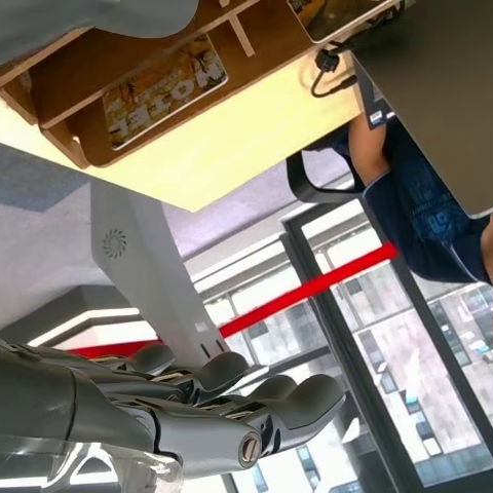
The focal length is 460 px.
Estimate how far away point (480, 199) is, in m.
0.316
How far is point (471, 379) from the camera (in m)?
3.342
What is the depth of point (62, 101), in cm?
21.1
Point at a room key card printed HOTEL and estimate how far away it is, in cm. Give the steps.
Pixel: (187, 74)
Edges: (107, 124), (218, 54)
Size in the image = sqrt((218 - 107)**2 + (124 - 54)**2) = 131 px
True size ~ 5.5 cm
Distance from the camera = focal length * true size / size in the image = 460 * 5.5 / 131 = 19.3 cm
